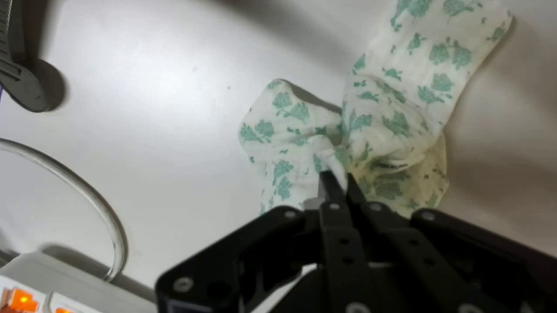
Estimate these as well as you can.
(1) Which is nearer to us in this shot, pixel (307, 126) or pixel (383, 271)?
Solution: pixel (383, 271)
(2) What depth would a depth sensor at the camera report for pixel (115, 287)?
Solution: 30.9 cm
(3) Give me the depth of pixel (182, 44).
Solution: 24.9 cm
(4) Please identify which of pixel (153, 261) and pixel (390, 221) is nearest the camera.
Solution: pixel (390, 221)
(5) Check whether the distance from the camera to pixel (51, 261) is below 10 cm. True or false?
Solution: false
(6) Find the real distance, not the image one, between pixel (182, 44) and pixel (383, 271).
Solution: 22.4 cm
(7) Pixel (307, 126) to pixel (390, 221), how far?
Solution: 12.4 cm
